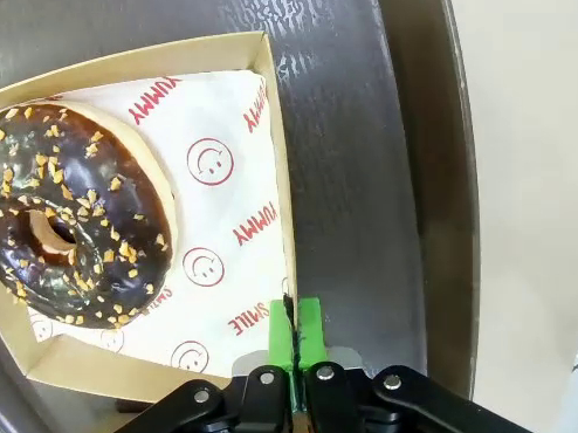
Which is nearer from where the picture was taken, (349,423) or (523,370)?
(349,423)

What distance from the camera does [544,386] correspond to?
527 mm

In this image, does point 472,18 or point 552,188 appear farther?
point 552,188

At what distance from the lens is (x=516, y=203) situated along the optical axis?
0.406 meters

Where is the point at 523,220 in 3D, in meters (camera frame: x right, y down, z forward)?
(0.256, 0.006, 0.414)

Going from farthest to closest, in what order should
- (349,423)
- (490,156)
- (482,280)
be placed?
(482,280) → (490,156) → (349,423)

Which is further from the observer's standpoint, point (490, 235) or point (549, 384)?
point (549, 384)

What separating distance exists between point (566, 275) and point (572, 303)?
0.176 feet

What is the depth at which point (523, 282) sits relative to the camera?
44.7 centimetres

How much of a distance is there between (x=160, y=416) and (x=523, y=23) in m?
0.422

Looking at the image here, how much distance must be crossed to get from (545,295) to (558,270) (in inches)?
1.40

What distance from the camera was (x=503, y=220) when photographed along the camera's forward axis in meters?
0.414

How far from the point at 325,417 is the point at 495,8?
0.385 m

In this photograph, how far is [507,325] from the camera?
47.2cm

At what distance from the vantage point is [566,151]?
38.4 cm

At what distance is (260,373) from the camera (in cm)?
10.7

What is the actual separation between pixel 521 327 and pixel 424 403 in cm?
47.4

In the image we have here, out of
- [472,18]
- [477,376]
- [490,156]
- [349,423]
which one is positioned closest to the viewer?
[349,423]

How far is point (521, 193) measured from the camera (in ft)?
1.319

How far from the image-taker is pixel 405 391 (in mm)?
98

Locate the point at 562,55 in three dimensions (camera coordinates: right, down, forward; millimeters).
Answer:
(279, -158, 344)

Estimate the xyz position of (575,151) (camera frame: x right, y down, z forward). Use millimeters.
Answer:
(312, -67, 384)

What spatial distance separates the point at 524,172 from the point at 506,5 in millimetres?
169
